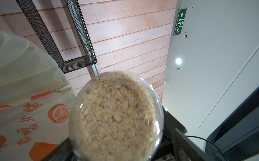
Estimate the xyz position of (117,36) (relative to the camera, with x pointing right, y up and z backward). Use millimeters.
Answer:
(-53, 229, -485)

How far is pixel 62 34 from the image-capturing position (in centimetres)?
37.7

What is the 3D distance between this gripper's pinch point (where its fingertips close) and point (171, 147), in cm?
5.4

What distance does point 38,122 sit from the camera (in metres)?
0.232

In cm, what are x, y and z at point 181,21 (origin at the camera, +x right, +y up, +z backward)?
(89.1, 94.7, -149.5)

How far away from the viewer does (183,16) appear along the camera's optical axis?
4.800ft

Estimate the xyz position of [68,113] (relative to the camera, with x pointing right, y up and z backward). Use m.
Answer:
(-0.173, -0.085, -0.267)

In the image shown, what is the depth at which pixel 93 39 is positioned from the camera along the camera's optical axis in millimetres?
440

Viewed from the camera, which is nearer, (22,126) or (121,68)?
(22,126)

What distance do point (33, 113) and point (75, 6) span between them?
28.7cm

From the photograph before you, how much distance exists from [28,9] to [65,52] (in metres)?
0.187

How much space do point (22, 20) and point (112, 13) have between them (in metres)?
0.328

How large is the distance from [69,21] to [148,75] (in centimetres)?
58.2

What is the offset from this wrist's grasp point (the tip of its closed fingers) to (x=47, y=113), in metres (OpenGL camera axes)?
(-0.210, -0.027, -0.144)

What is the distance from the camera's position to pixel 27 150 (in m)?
0.203

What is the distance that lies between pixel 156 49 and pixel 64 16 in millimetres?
538

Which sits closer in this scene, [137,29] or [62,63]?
[62,63]

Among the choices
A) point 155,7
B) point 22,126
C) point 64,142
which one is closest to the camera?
point 64,142

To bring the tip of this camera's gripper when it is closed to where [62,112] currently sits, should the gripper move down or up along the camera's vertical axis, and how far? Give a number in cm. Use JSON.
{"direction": "down", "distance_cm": 3.1}

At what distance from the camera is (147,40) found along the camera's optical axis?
1.894 feet

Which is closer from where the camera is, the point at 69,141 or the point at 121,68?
the point at 69,141

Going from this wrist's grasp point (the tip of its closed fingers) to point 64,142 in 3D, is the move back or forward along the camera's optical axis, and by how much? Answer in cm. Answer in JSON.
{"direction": "back", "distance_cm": 1.9}

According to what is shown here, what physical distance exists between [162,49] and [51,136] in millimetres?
731

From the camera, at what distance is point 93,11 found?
1.270 ft

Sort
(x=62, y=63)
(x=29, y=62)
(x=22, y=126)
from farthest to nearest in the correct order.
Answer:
(x=62, y=63) → (x=22, y=126) → (x=29, y=62)

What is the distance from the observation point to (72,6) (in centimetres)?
25.1

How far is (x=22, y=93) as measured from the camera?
0.646ft
